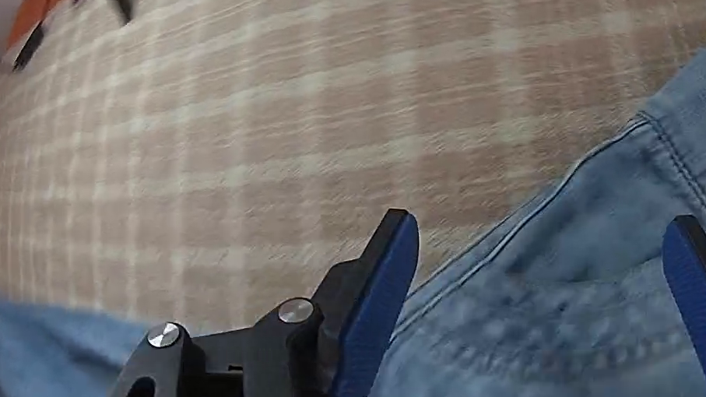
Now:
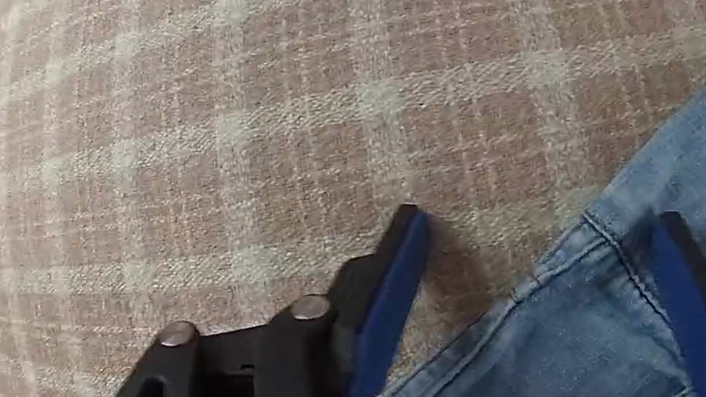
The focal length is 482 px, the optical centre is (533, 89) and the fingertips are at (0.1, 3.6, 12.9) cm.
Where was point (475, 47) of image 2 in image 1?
[571, 10]
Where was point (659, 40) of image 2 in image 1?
[696, 6]
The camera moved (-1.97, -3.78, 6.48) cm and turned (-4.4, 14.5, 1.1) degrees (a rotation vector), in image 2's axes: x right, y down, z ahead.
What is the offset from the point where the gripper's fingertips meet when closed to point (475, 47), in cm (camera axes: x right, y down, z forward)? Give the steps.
Same point in image 1: (571, 10)
Lens distortion: small
Corrected for the turn = (571, 10) rotated by (4.4, -14.5, -1.1) degrees = (446, -30)
Parallax in y = -30 - 47 = -77 px
Pixels from centre = -30 - 89 = -119 px
Depth = (focal length * move down - pixels from centre * move ahead) / parallax = (482 * (-3.78) - (-119) * 6.48) / (-77) = (-1821.96 - (-771.12)) / (-77) = -1050.84 / (-77) = 13.6 cm
Right of the camera = (x - centre x) * depth / focal length = (475 - 533) * 13.6 / 482 = -1.6 cm
Down from the camera = (y - centre y) * depth / focal length = (47 - 89) * 13.6 / 482 = -1.2 cm
From the fingertips = (right, down, depth) - fingertips = (-1.6, -1.2, 13.6) - (0.1, 3.6, 12.9) = (-1.7, -4.8, 0.7) cm
Would closing now pinch that exact spot? no
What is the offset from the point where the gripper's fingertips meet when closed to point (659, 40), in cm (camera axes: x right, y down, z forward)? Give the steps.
Same point in image 1: (696, 6)
Lens distortion: too large to triangulate
Depth: about 14.1 cm
Right of the camera = (x - centre x) * depth / focal length = (659 - 533) * 14.1 / 482 = 3.7 cm
Down from the camera = (y - centre y) * depth / focal length = (40 - 89) * 14.1 / 482 = -1.4 cm
From the fingertips = (right, down, depth) - fingertips = (3.7, -1.4, 14.1) - (0.1, 3.6, 12.9) = (3.6, -5.0, 1.2) cm
Would closing now pinch that exact spot? no
